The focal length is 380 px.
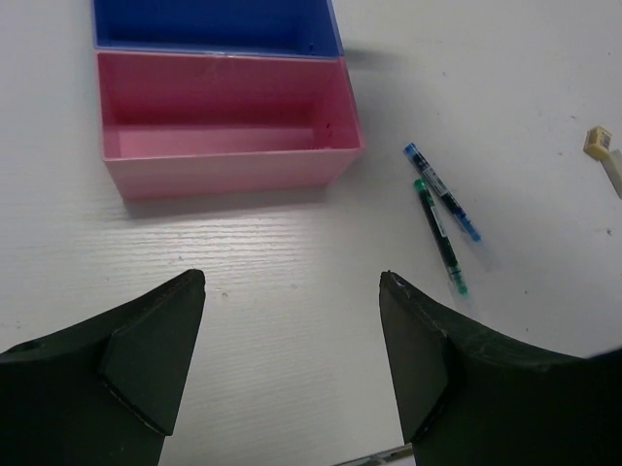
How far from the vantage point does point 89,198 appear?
275 mm

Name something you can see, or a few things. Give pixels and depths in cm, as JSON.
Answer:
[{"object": "pink tray", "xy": [224, 170], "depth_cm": 25.9}, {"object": "green pen", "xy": [437, 236], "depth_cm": 34.8}, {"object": "blue pen", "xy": [442, 191], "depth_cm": 35.9}, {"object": "dark blue tray", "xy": [214, 19], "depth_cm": 31.4}]

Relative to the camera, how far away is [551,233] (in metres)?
0.393

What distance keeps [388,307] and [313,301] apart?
174 millimetres

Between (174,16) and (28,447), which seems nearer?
(28,447)

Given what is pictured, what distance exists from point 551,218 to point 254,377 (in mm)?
343

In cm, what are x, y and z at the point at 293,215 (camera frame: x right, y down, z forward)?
(-0.8, -1.8, 31.6)

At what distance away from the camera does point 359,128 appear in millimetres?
266

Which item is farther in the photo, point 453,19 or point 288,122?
point 453,19

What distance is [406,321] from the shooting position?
4.28 inches

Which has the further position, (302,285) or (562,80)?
(562,80)

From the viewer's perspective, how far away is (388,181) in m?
0.351

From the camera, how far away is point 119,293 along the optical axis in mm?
265

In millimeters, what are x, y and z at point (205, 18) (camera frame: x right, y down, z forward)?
(-81, -179, 311)

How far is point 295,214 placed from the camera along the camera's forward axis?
317 mm

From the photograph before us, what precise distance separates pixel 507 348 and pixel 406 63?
385 mm

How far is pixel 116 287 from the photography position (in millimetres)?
265

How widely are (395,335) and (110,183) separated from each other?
24.6cm
